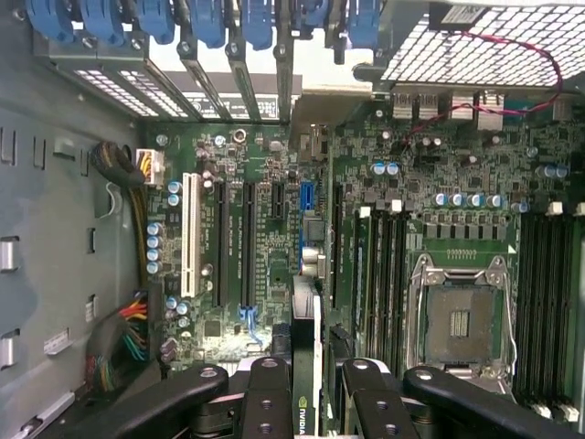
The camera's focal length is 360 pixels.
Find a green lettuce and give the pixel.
No green lettuce in view, so I can't say.

